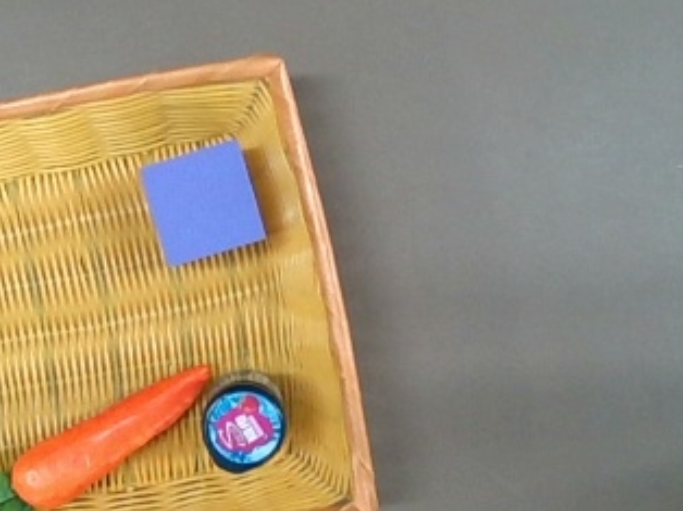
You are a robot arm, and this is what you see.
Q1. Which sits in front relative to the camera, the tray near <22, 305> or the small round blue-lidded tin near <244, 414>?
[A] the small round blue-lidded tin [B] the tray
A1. [A] the small round blue-lidded tin

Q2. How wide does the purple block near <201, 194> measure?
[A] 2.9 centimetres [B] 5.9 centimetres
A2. [B] 5.9 centimetres

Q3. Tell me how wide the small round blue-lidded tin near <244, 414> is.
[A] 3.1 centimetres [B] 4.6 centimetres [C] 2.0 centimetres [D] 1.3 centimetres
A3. [B] 4.6 centimetres

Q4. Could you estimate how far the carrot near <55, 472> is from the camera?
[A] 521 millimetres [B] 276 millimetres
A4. [A] 521 millimetres

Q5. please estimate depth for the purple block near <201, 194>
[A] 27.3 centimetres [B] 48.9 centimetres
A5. [B] 48.9 centimetres

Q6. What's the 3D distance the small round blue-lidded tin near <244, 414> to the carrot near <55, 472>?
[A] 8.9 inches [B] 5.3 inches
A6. [B] 5.3 inches

